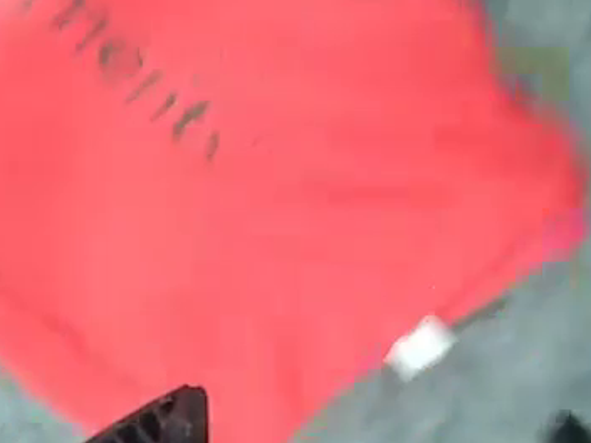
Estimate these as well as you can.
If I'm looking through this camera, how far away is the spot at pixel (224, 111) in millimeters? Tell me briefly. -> Approximately 225 mm.
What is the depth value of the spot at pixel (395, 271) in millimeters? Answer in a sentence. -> I'd say 224 mm.
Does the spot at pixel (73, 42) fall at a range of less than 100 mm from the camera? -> No
